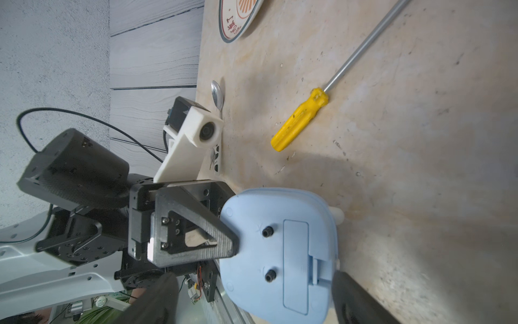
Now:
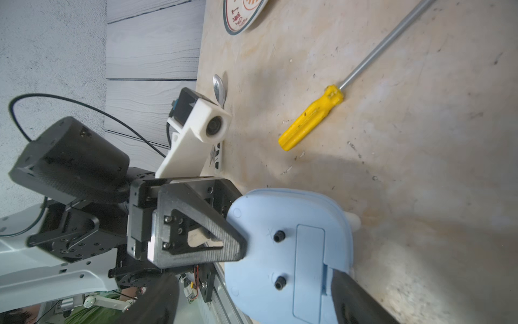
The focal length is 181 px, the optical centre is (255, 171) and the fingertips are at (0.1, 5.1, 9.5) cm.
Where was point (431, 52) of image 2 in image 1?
[403, 54]
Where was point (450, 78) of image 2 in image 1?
[420, 78]
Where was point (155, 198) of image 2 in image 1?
[153, 201]
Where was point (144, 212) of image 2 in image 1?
[143, 215]
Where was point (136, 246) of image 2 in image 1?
[136, 248]
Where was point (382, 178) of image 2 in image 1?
[365, 173]
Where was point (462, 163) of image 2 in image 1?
[432, 157]
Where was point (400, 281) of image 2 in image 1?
[382, 270]
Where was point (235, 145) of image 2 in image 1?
[233, 148]
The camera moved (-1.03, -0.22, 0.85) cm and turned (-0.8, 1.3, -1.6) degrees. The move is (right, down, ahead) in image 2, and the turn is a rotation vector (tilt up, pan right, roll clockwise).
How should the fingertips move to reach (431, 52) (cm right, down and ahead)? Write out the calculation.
In image 1: (403, 54)
Lens distortion: small
Corrected for the turn = (403, 54) rotated by (0.8, -1.3, 1.6) degrees = (401, 57)
Disparity in x = 401 - 431 = -30 px
Pixels from centre = 401 - 255 = 146 px
Depth = (focal length * move right - pixels from centre * move ahead) / disparity = (181 * (-1.03) - 146 * 0.85) / (-30) = (-186.43 - 124.1) / (-30) = -310.53 / (-30) = 10.4 cm
Right of the camera: about 10.1 cm
Down from the camera: about -6.4 cm
Offset = (right, down, depth) - fingertips = (10.1, -6.4, 10.4) - (0.1, 5.1, 9.5) = (10.0, -11.5, 0.9) cm
Between the fingers? no
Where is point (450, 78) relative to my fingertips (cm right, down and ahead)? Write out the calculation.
In image 1: (420, 78)
Lens distortion: small
Corrected for the turn = (420, 78) rotated by (0.8, -1.3, 1.6) degrees = (416, 81)
Disparity in x = 416 - 450 = -34 px
Pixels from centre = 416 - 255 = 161 px
Depth = (focal length * move right - pixels from centre * move ahead) / disparity = (181 * (-1.03) - 161 * 0.85) / (-34) = (-186.43 - 136.85) / (-34) = -323.28 / (-34) = 9.5 cm
Right of the camera: about 10.2 cm
Down from the camera: about -4.5 cm
Offset = (right, down, depth) - fingertips = (10.2, -4.5, 9.5) - (0.1, 5.1, 9.5) = (10.1, -9.6, 0.0) cm
Between the fingers? no
